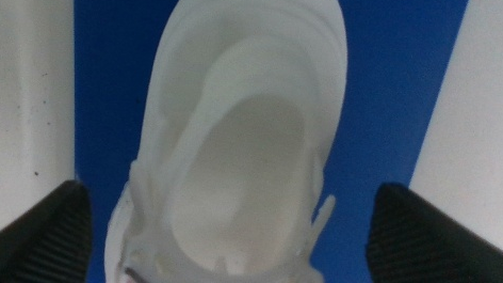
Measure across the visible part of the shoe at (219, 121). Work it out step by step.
Actual span ≈ 5.5 cm
Opposite edges: (145, 114), (335, 132)
Span in the image = √((335 − 145)² + (132 − 114)²) = 191 px
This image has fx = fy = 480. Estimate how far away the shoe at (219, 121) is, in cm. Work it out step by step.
Distance from the camera = focal length × actual span ÷ span in the image = 480 × 5.5 ÷ 191 = 13.8 cm
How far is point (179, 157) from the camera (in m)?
0.136
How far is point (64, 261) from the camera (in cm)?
10.1
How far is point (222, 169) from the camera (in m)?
0.136
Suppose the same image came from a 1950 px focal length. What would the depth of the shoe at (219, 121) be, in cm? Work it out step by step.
Distance from the camera = focal length × actual span ÷ span in the image = 1950 × 5.5 ÷ 191 = 56.2 cm
